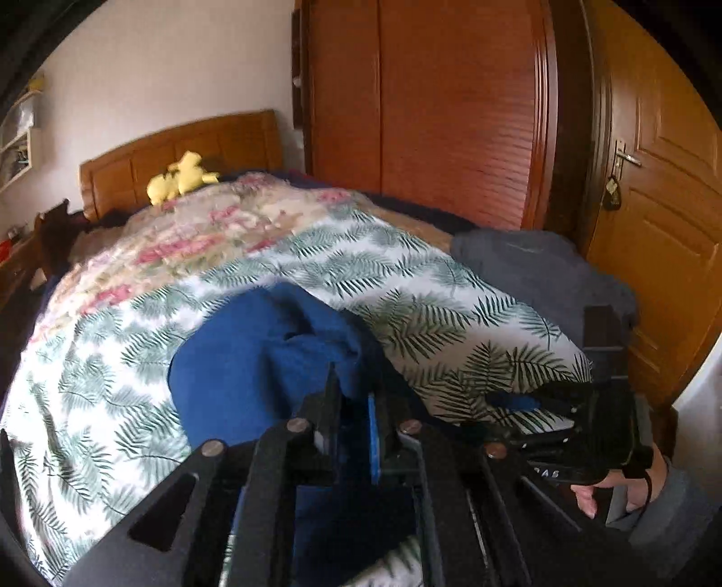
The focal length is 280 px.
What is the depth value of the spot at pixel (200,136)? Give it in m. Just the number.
1.353
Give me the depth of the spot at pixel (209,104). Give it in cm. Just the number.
132.1
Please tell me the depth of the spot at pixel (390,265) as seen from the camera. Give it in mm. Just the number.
582
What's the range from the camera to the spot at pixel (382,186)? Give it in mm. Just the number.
1107
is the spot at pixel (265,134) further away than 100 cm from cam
yes
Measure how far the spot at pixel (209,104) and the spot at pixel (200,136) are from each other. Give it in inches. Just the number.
10.4
